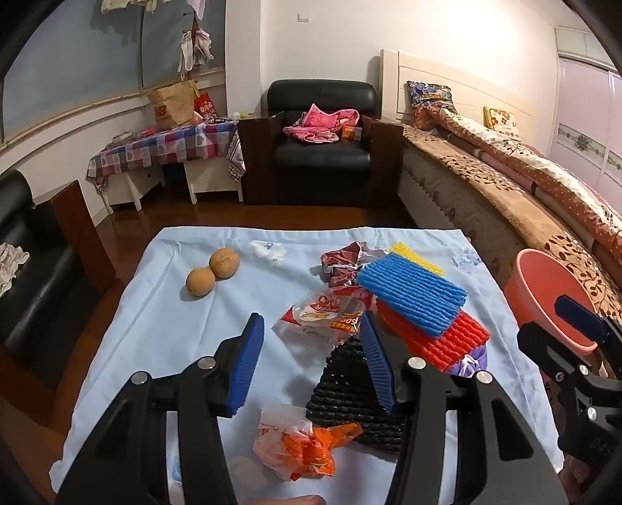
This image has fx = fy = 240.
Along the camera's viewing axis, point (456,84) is 1.3m out.
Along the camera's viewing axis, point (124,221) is 1.4m out.
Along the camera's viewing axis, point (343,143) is 1.3m out.
